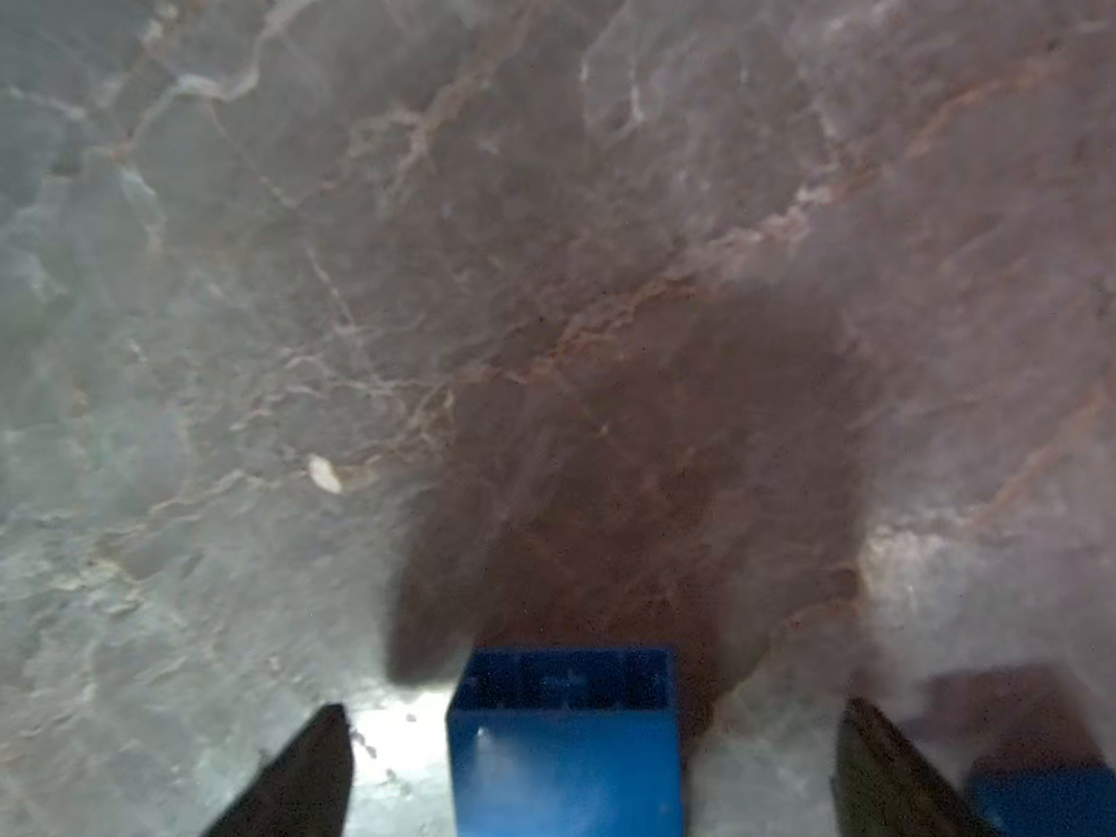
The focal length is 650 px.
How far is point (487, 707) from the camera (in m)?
0.090
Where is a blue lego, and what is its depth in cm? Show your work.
Position in the image: (560, 719)
Edges: (455, 812), (681, 804)
Size in the image = √((681 − 455)² + (812 − 804)²) = 226 px
Physical size ≈ 3.1 cm
Distance from the camera = focal length × physical size / size in the image = 650 × 3.1 / 226 = 8.9 cm
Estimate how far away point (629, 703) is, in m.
0.088
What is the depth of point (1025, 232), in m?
0.084
